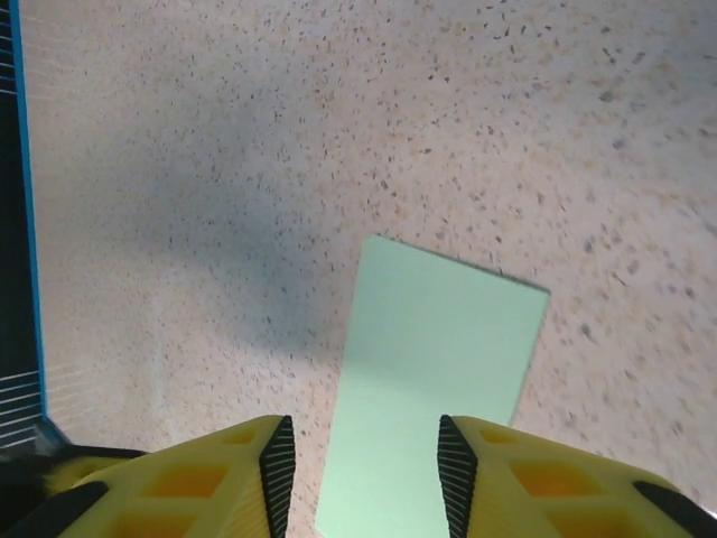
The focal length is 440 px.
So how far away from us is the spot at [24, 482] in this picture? 17.6 cm.
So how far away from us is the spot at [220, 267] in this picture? 31.9 cm.
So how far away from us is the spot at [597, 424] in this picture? 16.5 cm.
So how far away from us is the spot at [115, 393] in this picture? 47.3 cm.
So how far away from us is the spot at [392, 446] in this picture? 23.0 cm.
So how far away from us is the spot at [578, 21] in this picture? 15.6 cm.
